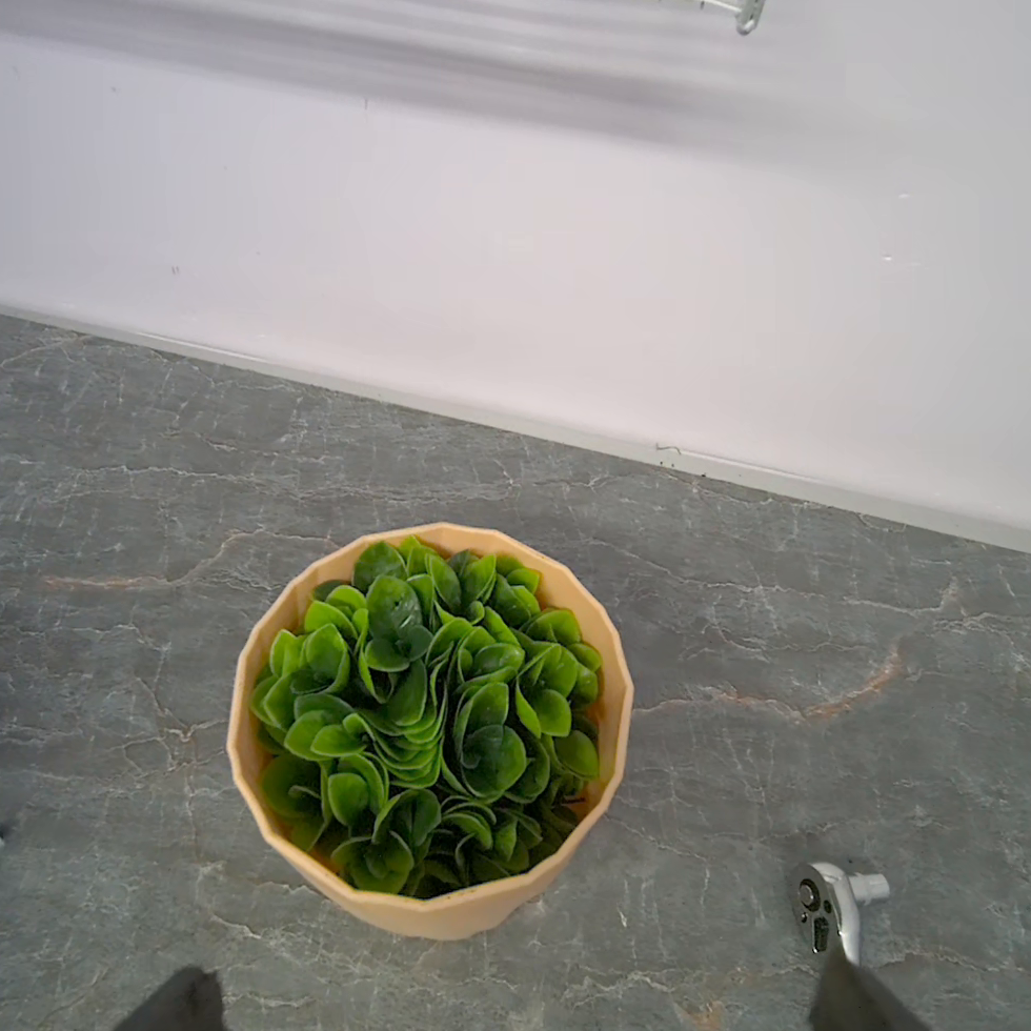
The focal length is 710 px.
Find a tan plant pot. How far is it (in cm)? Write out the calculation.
Location: (469, 909)
Edge pixels: (312, 885), (544, 556)
Size in pixels = √((544 - 312)² + (885 - 556)²) = 403 px
Real size ≈ 13.7 cm
Depth = focal length · real size / size in pixels = 710 · 13.7 / 403 = 24.1 cm
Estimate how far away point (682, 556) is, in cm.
43.5
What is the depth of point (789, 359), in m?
0.431
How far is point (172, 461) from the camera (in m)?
0.458
